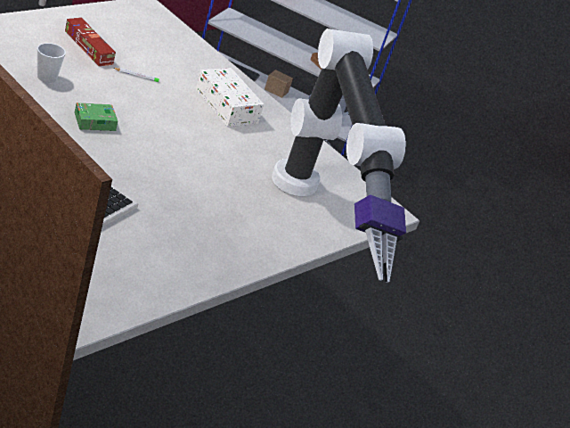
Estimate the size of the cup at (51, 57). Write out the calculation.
Actual size ≈ 9.5 cm
Opposite edges: (51, 44), (51, 82)
Size in the image = 82 - 44 = 38 px
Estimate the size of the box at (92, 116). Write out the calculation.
Actual size ≈ 9.3 cm
Opposite edges: (75, 116), (115, 117)
Size in the image = √((115 - 75)² + (117 - 116)²) = 40 px
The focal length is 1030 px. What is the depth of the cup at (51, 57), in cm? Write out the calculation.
Depth = focal length · actual size / size in the image = 1030 · 9.5 / 38 = 257.5 cm
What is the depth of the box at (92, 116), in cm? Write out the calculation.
Depth = focal length · actual size / size in the image = 1030 · 9.3 / 40 = 239.5 cm
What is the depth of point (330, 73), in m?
2.224
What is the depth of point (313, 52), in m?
3.709
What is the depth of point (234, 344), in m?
2.957
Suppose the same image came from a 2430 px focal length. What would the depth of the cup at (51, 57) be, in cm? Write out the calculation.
Depth = focal length · actual size / size in the image = 2430 · 9.5 / 38 = 607.5 cm
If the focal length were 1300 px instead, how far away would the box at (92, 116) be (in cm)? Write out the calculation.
Depth = focal length · actual size / size in the image = 1300 · 9.3 / 40 = 302.3 cm
